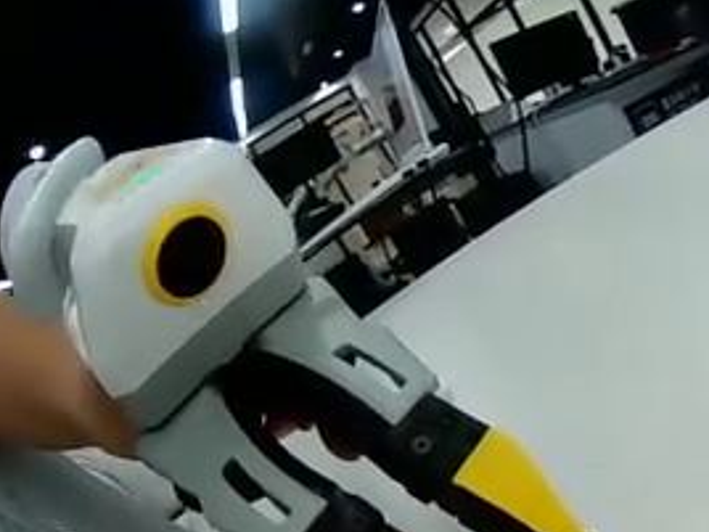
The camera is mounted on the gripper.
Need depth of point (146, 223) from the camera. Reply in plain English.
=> The distance from the camera to point (146, 223) comes out to 0.142m.
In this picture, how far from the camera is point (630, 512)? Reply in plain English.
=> The range from the camera to point (630, 512) is 0.155m.
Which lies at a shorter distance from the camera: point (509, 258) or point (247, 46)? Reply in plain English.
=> Between point (509, 258) and point (247, 46), the one that comes first in depth is point (509, 258).
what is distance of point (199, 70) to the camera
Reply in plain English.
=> The depth of point (199, 70) is 4.230m.
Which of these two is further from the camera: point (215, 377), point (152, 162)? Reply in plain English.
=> Seen from the camera, of point (215, 377) and point (152, 162) the further one is point (215, 377).
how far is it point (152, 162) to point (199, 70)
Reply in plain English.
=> The 3D distance between point (152, 162) and point (199, 70) comes to 4.533m.
